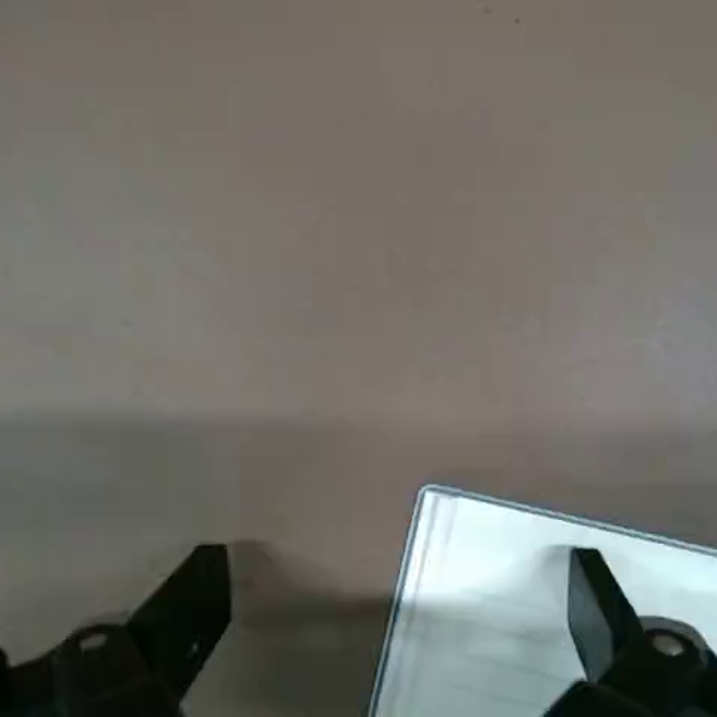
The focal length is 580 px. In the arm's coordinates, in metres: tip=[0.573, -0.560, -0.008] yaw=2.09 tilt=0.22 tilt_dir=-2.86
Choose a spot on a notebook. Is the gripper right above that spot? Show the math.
Notebook: pixel (520, 598)
Going straight down, the gripper lands at: (402, 554)
Gap right in the picture ≈ 0.030 m
Gap up in the picture ≈ -0.009 m
Picture right, in the arm's axes = (cos(yaw), sin(yaw)) = (cos(2.09), sin(2.09)) = (-0.496, 0.868)
Picture up, in the arm's axes = (-sin(yaw), cos(yaw)) = (-0.868, -0.496)
Move = gap right × picture right + gap up × picture up = 0.030 × (-0.496, 0.868) + (-0.009) × (-0.868, -0.496) = (-0.007, 0.031) m
Goal = tip + move = (0.573, -0.560) + (-0.007, 0.031) = (0.566, -0.529) m
Length of the move = √((-0.007)² + 0.031²) = 0.032 m
Lined up (within 0.02 m)? 0.032 ≥ 0.02, so no
